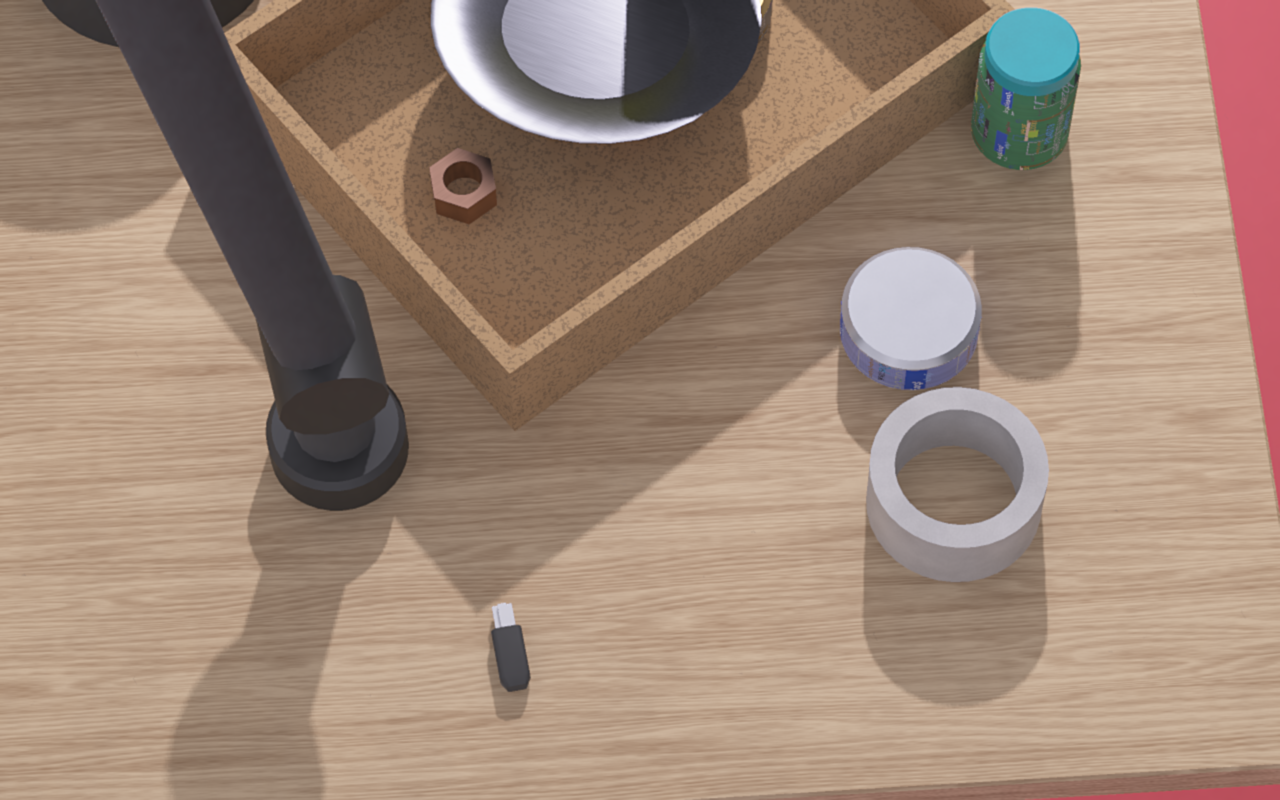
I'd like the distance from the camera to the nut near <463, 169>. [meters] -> 2.23 meters
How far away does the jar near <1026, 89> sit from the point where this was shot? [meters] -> 2.16 meters
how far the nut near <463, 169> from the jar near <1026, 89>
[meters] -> 0.36 meters
